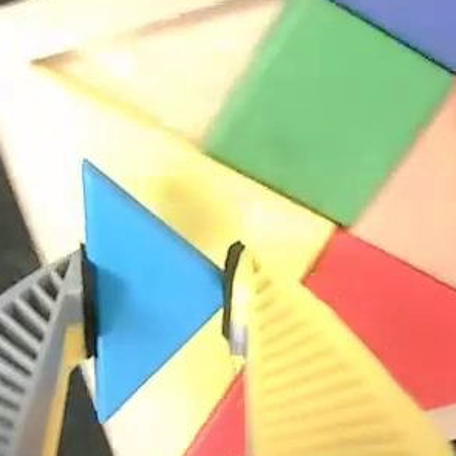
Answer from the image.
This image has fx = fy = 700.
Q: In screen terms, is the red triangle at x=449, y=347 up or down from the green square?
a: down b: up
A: a
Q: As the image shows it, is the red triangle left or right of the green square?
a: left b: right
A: b
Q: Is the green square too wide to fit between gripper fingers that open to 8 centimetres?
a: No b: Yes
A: a
